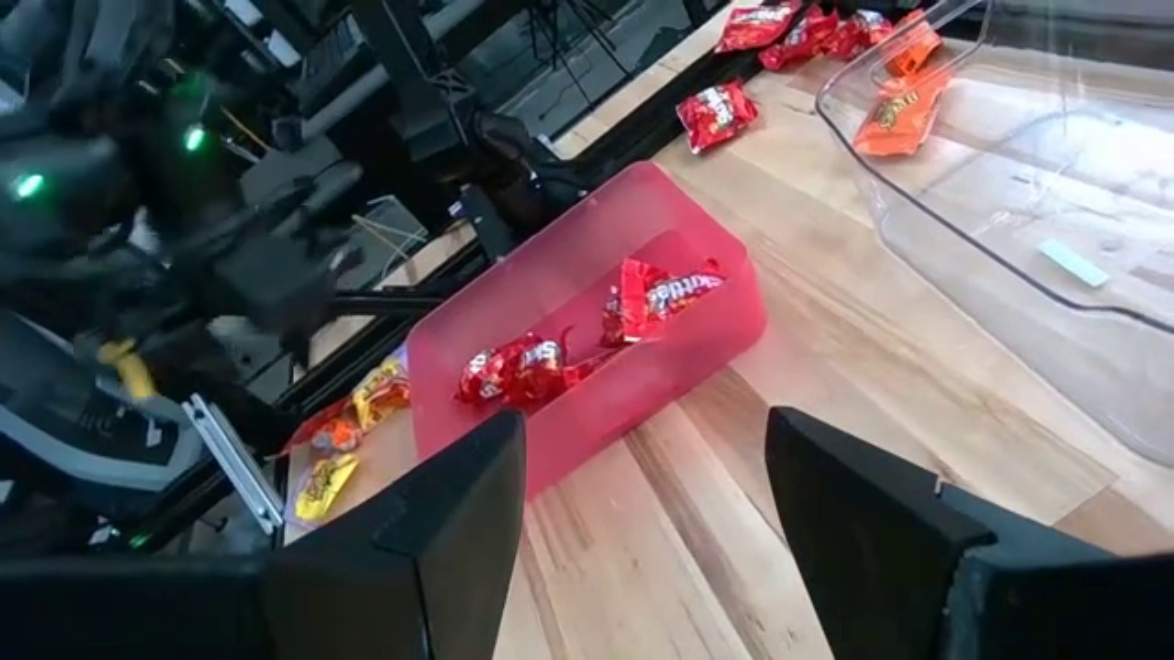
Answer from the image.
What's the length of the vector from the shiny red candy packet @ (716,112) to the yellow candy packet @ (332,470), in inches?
~19.4 inches
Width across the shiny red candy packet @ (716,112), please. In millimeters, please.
~63 millimeters
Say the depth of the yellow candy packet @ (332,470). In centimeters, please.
~54.5 centimeters
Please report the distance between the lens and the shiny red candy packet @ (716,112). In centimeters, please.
~56.7 centimeters
